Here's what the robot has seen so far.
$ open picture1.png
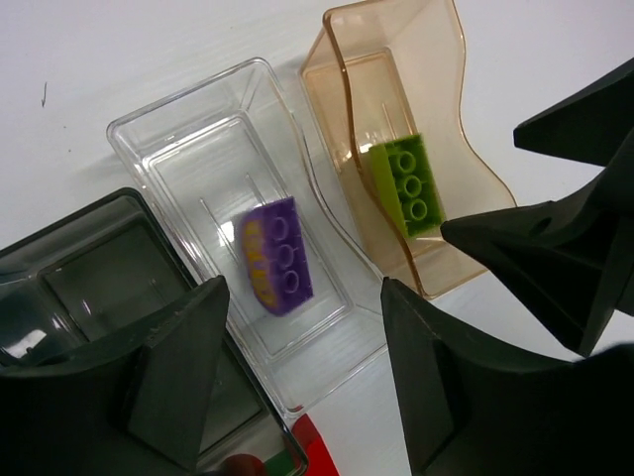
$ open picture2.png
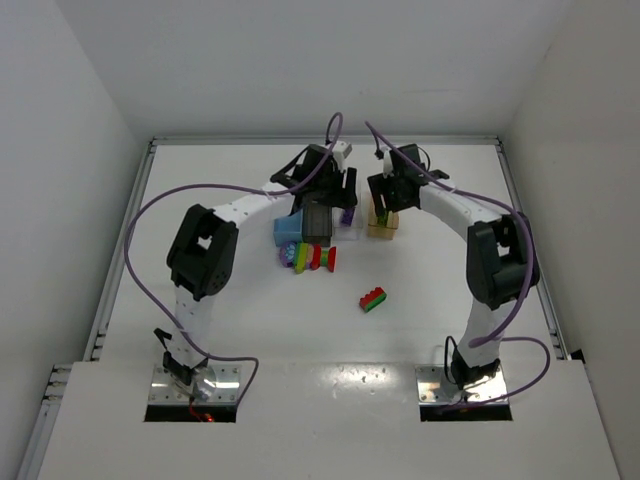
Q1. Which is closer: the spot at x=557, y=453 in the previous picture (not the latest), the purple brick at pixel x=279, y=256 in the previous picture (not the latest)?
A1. spot at x=557, y=453 in the previous picture (not the latest)

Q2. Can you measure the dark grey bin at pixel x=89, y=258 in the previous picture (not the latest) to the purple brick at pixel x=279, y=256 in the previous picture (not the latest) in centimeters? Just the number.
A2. 10.7

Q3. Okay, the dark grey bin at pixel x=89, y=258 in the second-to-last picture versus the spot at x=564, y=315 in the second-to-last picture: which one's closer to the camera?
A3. spot at x=564, y=315 in the second-to-last picture

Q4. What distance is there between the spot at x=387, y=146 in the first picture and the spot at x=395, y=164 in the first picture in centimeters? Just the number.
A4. 1.2

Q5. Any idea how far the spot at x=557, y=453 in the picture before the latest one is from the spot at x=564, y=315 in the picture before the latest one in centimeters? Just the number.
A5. 11.9

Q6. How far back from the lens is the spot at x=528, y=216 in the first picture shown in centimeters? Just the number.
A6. 13.5

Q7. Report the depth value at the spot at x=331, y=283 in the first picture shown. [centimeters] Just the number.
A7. 26.2

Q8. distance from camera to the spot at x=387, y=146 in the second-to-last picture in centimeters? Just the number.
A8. 24.4

